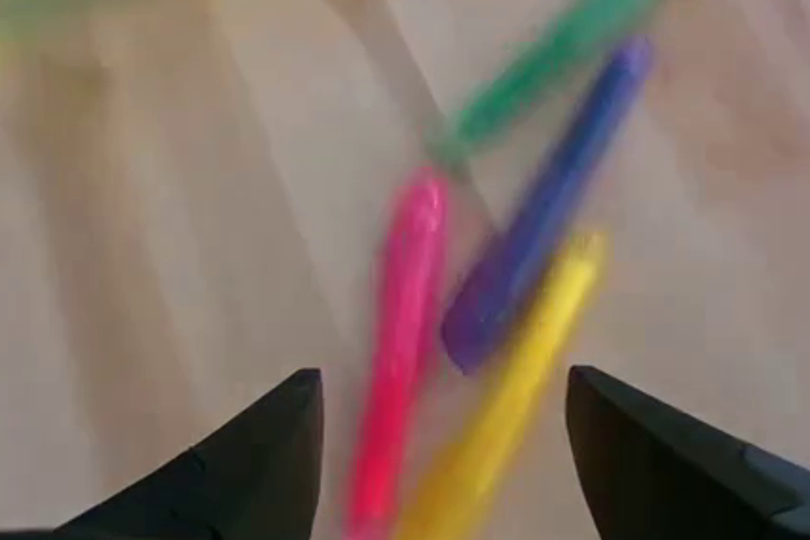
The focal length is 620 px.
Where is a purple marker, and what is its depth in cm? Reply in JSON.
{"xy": [497, 288], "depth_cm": 14.6}
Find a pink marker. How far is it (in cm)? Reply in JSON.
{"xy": [408, 307], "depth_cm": 15.0}
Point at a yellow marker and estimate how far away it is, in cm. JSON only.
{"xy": [450, 506], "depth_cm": 13.6}
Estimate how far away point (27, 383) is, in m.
0.185
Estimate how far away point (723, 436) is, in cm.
8.0
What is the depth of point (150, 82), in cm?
19.5
